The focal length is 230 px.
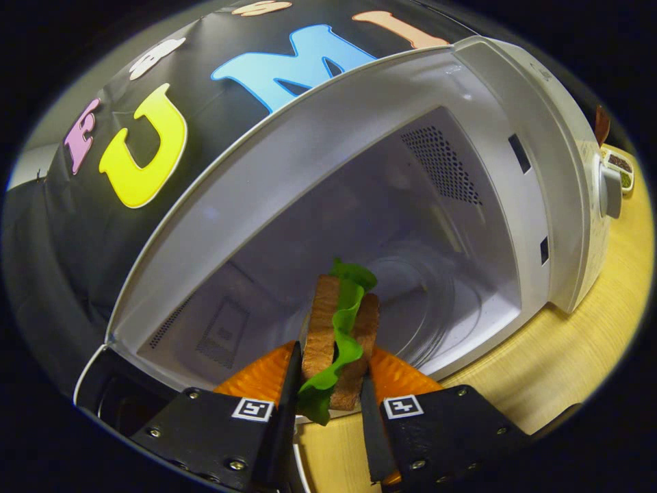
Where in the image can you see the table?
[597, 322]

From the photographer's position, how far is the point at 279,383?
8.2cm

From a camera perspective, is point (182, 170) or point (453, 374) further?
point (182, 170)

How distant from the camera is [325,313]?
117mm

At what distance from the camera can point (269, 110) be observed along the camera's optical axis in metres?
0.347

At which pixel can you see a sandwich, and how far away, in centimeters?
[322,329], 11.2 centimeters

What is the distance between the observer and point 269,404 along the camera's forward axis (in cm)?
5.9

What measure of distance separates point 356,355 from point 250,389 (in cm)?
5.8

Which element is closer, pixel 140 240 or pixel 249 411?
pixel 249 411

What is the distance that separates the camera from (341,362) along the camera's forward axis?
99 millimetres

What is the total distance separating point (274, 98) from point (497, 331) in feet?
1.709

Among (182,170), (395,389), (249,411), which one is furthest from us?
(182,170)

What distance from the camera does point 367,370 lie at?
101 mm

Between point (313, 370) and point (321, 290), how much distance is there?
52 millimetres

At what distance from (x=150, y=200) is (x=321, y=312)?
1.683ft

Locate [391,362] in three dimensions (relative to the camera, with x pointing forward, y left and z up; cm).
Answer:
(10.2, -3.5, -7.2)

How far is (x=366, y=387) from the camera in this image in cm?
8.3

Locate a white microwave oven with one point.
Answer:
(562,170)

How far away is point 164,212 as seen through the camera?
0.393m

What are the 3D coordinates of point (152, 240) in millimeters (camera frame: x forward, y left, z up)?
(74, 77, 3)
